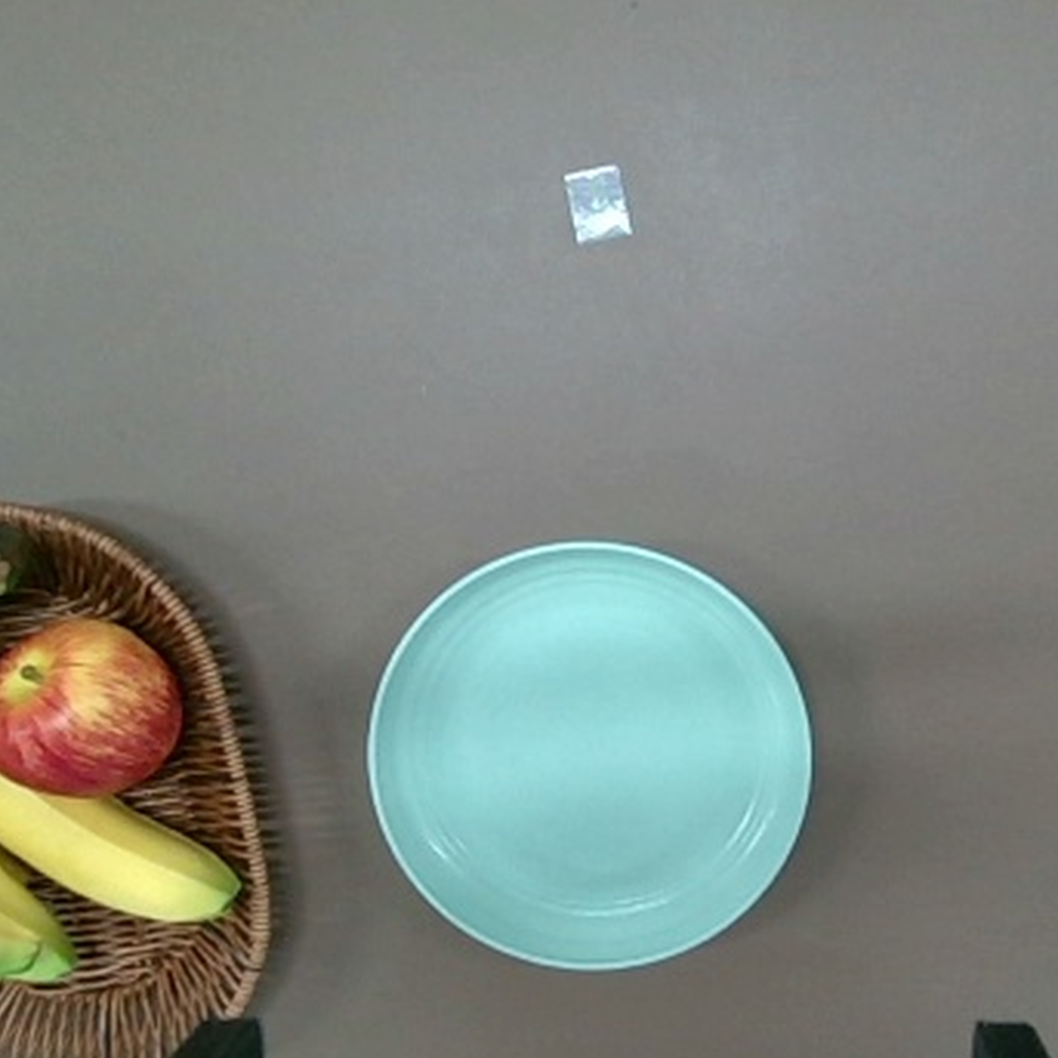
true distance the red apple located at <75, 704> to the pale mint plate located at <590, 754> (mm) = 216
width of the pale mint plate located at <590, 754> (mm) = 198
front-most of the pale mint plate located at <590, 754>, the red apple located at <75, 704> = red apple
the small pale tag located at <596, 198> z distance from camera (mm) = 517
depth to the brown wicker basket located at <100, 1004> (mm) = 564
